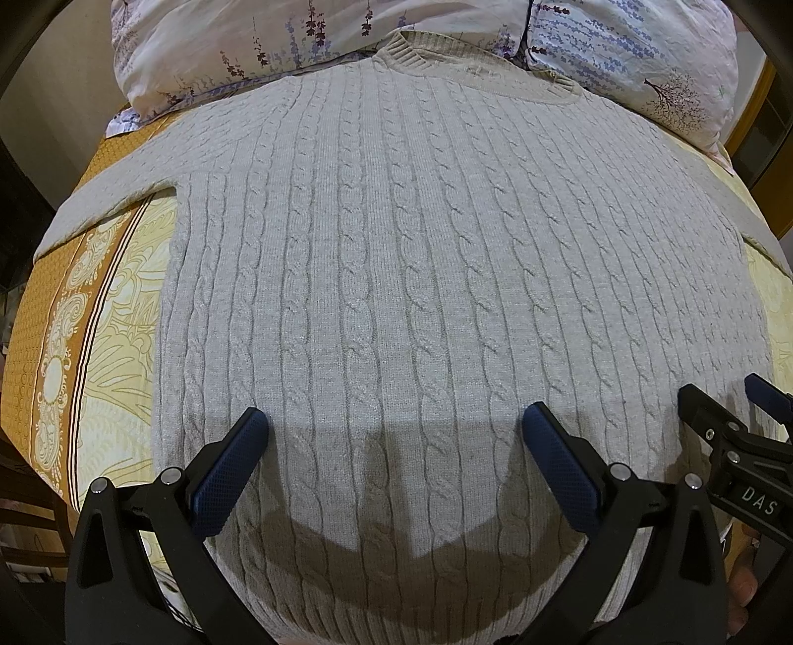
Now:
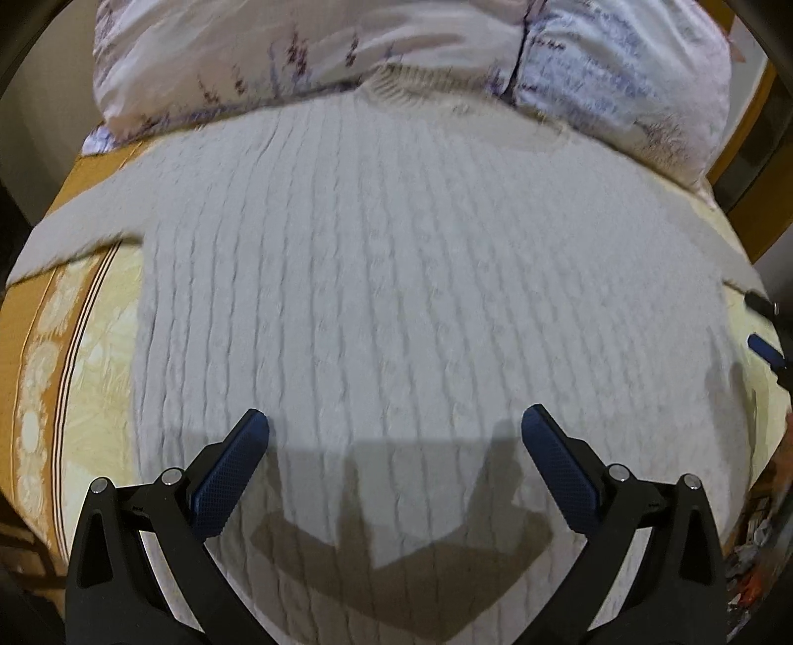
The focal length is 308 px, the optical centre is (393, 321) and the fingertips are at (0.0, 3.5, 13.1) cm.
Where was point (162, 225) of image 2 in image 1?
[194, 173]
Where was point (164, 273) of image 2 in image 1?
[197, 212]
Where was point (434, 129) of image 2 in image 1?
[450, 85]
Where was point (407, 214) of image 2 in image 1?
[428, 159]
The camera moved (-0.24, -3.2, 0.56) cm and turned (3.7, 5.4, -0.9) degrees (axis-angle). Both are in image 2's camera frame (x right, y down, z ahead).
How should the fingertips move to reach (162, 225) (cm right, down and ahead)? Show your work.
In image 1: (194, 173)
Lens distortion: too large to triangulate
Depth by eye ≈ 15.7 cm
Right of the camera ≈ -15.6 cm
Down from the camera ≈ -6.5 cm
Offset = (right, down, depth) − fingertips = (-15.6, -6.5, 15.7) − (0.0, 3.5, 13.1) = (-15.6, -10.0, 2.6) cm
If I closed now, would that point be between the fingertips? no
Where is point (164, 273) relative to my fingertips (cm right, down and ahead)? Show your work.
In image 1: (197, 212)
Lens distortion: too large to triangulate
Depth by eye ≈ 14.2 cm
Right of the camera ≈ -13.4 cm
Down from the camera ≈ -2.8 cm
Offset = (right, down, depth) − fingertips = (-13.4, -2.8, 14.2) − (0.0, 3.5, 13.1) = (-13.4, -6.3, 1.1) cm
If I closed now, would that point be between the fingertips? no
